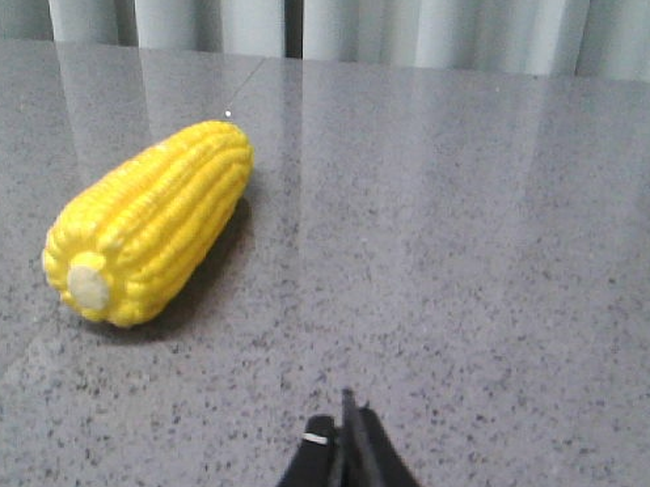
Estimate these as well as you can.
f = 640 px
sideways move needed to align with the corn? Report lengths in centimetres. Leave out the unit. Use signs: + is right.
-7.6
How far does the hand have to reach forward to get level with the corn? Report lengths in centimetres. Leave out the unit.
11.7
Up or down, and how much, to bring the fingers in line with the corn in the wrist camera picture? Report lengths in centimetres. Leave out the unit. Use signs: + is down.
-0.6
